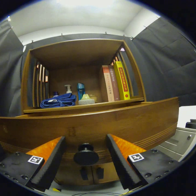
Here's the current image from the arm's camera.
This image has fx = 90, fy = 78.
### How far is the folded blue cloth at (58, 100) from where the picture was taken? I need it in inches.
That's 18.5in.

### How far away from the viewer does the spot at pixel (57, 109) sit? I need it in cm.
I'd estimate 35.7cm.

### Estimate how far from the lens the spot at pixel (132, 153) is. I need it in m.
About 0.080m.

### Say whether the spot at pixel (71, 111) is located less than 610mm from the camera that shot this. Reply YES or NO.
YES

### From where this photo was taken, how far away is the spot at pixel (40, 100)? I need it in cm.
The camera is 52.9cm from the spot at pixel (40, 100).

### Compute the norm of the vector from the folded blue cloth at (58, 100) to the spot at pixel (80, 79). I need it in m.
Around 0.379m.

